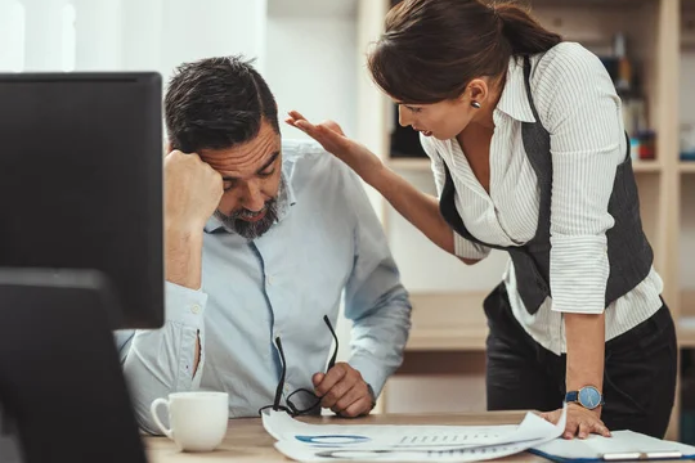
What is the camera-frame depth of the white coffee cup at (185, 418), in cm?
277.9
